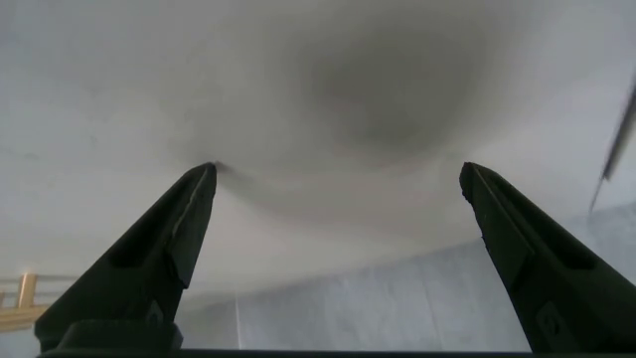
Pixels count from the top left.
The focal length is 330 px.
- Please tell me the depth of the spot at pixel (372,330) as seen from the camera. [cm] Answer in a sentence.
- The spot at pixel (372,330) appears at a camera distance of 66.2 centimetres.
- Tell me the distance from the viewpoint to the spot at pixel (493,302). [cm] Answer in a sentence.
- The distance between the lens and the spot at pixel (493,302) is 54.0 centimetres.
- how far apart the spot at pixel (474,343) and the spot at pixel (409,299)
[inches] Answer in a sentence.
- The straight-line distance between the spot at pixel (474,343) and the spot at pixel (409,299) is 5.0 inches.
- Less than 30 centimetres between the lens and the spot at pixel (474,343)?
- No.
